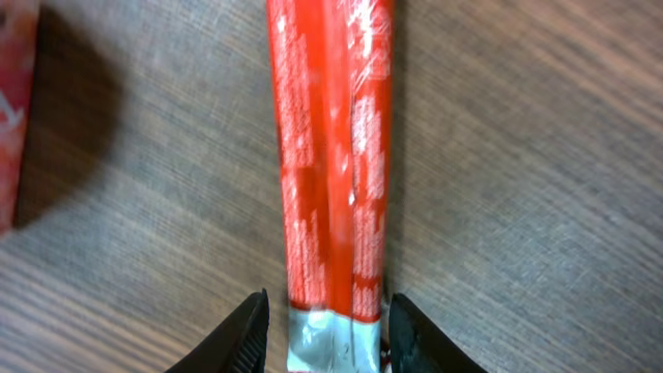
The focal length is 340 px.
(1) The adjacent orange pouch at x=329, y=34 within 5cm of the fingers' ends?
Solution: no
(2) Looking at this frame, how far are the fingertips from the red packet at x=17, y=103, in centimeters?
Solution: 10.3cm
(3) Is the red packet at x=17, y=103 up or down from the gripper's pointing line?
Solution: up
